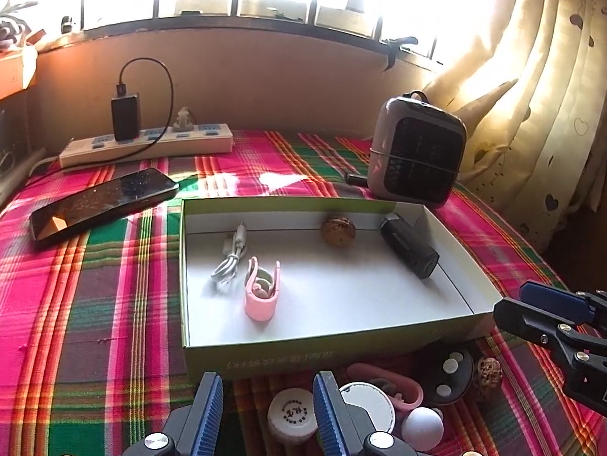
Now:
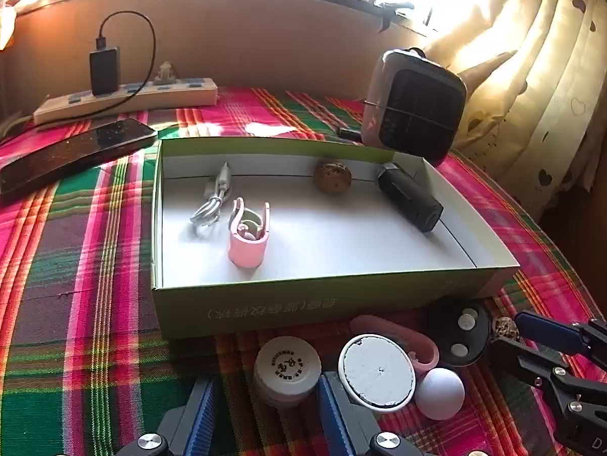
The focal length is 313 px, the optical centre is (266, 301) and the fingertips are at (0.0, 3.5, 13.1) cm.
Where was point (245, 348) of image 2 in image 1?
[257, 390]
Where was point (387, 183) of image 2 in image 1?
[388, 233]
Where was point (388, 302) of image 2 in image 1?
[382, 349]
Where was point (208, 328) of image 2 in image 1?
[227, 375]
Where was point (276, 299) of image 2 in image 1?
[284, 352]
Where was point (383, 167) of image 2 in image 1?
[385, 217]
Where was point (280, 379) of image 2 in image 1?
[287, 423]
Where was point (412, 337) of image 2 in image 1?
[399, 381]
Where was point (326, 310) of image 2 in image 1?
[326, 359]
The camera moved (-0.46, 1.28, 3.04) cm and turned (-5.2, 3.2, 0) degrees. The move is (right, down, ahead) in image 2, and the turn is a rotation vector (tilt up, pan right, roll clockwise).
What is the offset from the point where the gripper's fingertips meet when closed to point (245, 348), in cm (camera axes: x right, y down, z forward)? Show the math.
Same point in image 1: (257, 390)
Lens distortion: too large to triangulate
Depth by eye ≈ 14.5 cm
Right of the camera = (x - centre x) * depth / focal length = (245 - 266) * 14.5 / 313 = -1.0 cm
Down from the camera = (y - centre y) * depth / focal length = (348 - 301) * 14.5 / 313 = 2.2 cm
From the fingertips = (right, down, depth) - fingertips = (-1.0, 2.2, 14.5) - (0.0, 3.5, 13.1) = (-1.0, -1.3, 1.4) cm
Between the fingers? no
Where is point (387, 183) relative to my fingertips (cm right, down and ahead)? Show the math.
Same point in image 1: (388, 233)
Lens distortion: too large to triangulate
Depth by eye ≈ 24.0 cm
Right of the camera ≈ 10.3 cm
Down from the camera ≈ -10.0 cm
From the fingertips = (right, down, depth) - fingertips = (10.3, -10.0, 24.0) - (0.0, 3.5, 13.1) = (10.3, -13.5, 10.9) cm
Between the fingers? no
